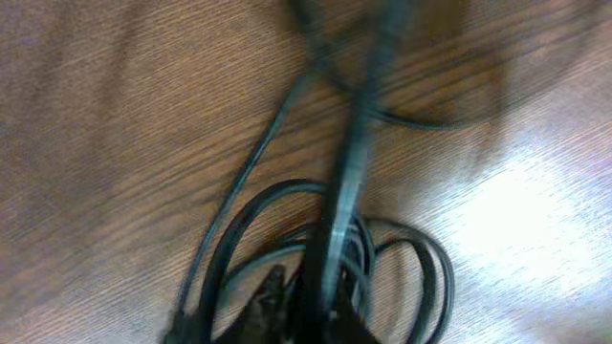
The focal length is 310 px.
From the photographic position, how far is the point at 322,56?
189 millimetres

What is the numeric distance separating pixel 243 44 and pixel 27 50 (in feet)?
0.368

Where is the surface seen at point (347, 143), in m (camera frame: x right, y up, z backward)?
(0.025, 0.018, -0.196)

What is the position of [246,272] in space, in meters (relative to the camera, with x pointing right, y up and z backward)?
(-0.038, -0.062, -0.191)

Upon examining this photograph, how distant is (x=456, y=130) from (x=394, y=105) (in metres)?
0.048

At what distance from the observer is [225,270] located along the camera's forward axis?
18.9cm

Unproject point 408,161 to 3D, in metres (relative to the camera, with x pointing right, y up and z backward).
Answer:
(0.067, 0.008, -0.204)

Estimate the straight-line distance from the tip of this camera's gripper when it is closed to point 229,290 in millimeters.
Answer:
113

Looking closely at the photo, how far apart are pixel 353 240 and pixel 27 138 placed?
193mm

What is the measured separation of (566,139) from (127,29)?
0.298m

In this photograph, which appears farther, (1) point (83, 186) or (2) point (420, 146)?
(2) point (420, 146)

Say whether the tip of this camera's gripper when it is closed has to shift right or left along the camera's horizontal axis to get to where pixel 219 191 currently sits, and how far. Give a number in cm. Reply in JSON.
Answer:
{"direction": "left", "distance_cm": 5.1}

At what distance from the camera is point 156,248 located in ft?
0.595

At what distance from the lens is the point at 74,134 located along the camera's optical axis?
169 mm

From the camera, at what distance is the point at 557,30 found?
21.5 centimetres

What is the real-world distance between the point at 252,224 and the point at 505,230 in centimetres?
17.8

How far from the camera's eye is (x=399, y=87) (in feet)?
0.651

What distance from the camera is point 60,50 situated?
164mm

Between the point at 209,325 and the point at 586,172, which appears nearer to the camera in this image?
the point at 209,325

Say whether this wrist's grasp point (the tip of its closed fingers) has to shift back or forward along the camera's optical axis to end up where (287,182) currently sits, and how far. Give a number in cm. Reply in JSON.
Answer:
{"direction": "forward", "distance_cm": 9.6}

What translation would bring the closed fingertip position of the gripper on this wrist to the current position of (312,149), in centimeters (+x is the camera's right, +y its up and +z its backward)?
(0.4, 4.8, -9.7)

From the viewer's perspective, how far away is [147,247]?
18.0 centimetres

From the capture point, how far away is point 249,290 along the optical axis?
193 millimetres

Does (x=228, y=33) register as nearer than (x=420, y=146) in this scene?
Yes

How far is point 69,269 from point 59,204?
0.037 m
